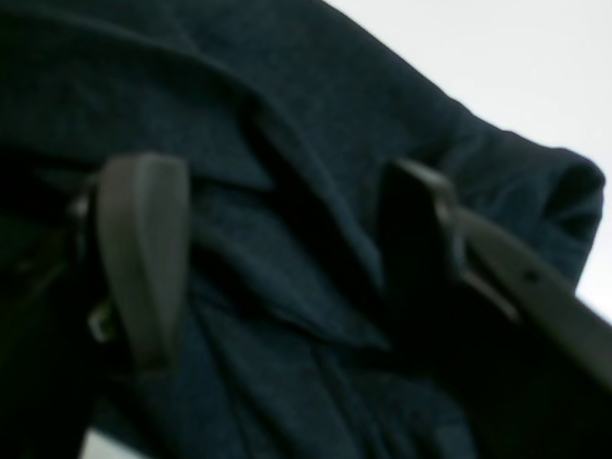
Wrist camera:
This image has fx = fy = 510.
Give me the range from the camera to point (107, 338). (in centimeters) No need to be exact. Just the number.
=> 8
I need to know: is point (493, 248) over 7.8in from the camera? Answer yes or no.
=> No
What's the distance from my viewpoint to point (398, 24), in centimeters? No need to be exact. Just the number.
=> 20
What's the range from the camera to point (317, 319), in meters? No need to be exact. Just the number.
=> 0.15
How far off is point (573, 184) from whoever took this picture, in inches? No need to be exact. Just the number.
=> 7
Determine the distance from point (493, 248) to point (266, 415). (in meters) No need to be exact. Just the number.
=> 0.09
